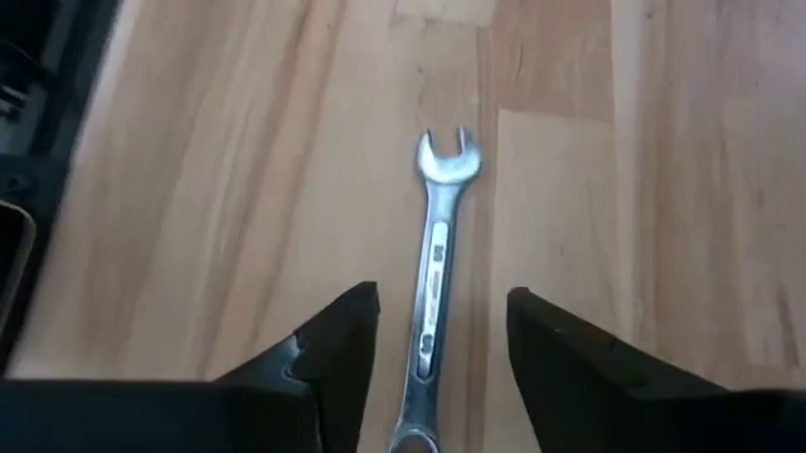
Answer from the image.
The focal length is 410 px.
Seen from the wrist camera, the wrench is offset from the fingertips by 4 millimeters to the right.
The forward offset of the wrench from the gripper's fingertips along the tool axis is 39 millimeters.
